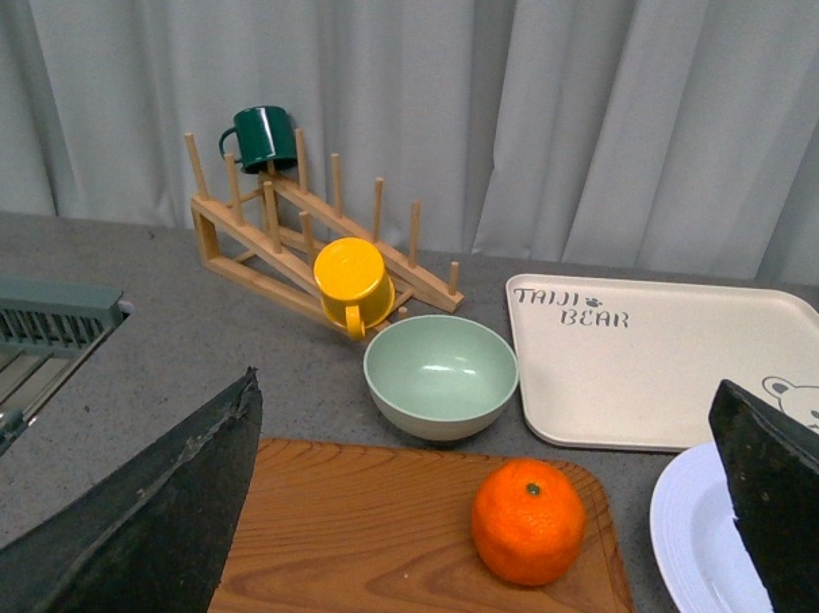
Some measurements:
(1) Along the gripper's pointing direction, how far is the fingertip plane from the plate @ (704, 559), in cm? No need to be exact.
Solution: 15 centimeters
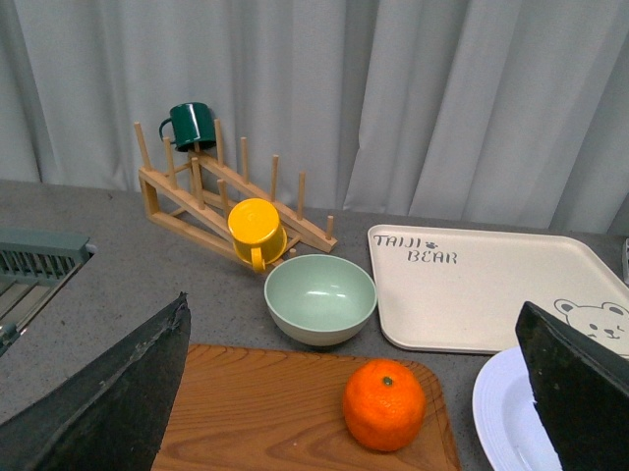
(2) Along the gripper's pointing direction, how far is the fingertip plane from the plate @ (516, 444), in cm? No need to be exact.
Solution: 14 centimeters
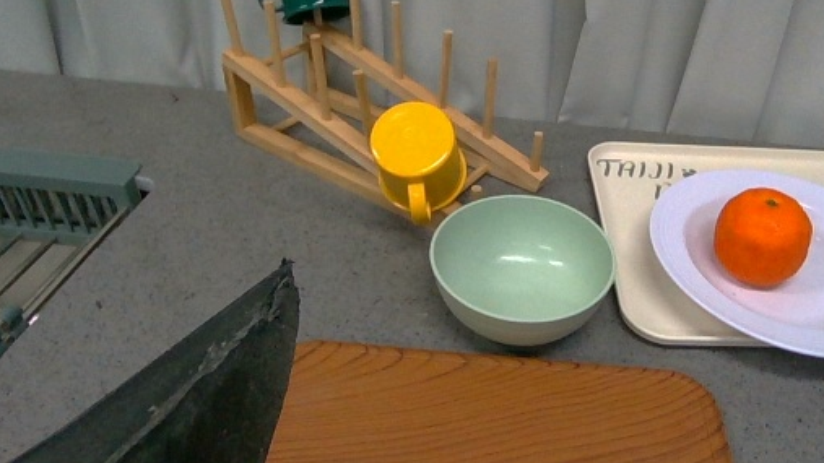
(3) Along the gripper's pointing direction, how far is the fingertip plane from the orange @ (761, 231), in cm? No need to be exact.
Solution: 33 centimeters
